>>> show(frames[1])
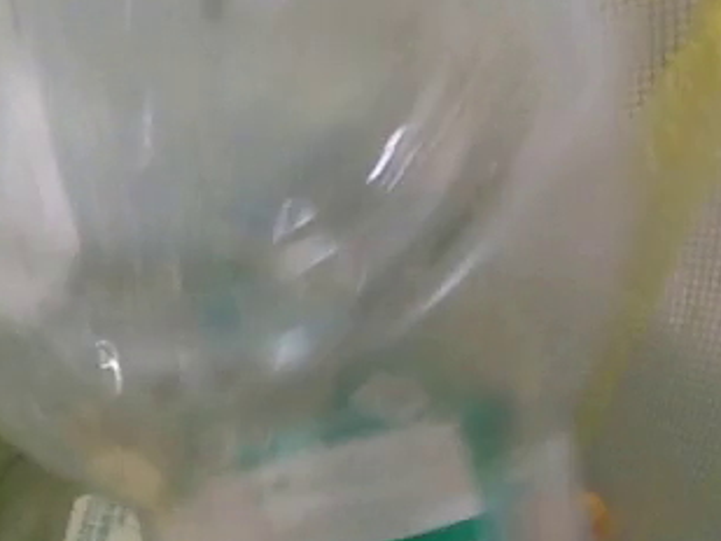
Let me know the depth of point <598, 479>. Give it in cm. About 32.2 centimeters.
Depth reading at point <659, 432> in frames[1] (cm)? About 29.0 centimeters.
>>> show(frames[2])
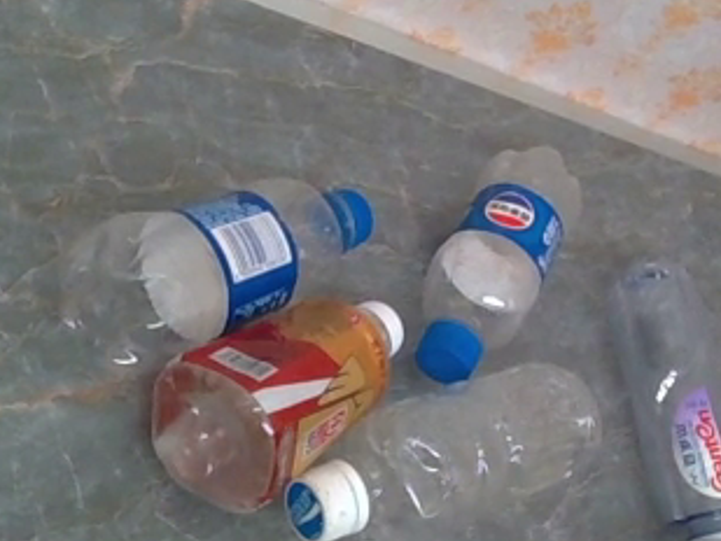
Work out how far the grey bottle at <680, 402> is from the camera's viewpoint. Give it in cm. About 51.2 centimeters.
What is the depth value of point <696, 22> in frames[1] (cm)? About 23.2 centimeters.
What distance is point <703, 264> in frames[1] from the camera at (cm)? About 25.8 centimeters.
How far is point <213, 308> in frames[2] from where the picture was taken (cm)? About 37.2 centimeters.
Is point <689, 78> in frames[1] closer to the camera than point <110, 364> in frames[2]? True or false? True.
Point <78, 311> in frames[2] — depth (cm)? About 36.8 centimeters.
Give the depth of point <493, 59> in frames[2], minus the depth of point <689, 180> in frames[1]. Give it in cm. 40.3 centimeters.
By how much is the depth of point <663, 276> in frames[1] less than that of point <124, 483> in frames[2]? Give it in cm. 9.8 centimeters.
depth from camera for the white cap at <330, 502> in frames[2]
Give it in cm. About 36.1 centimeters.
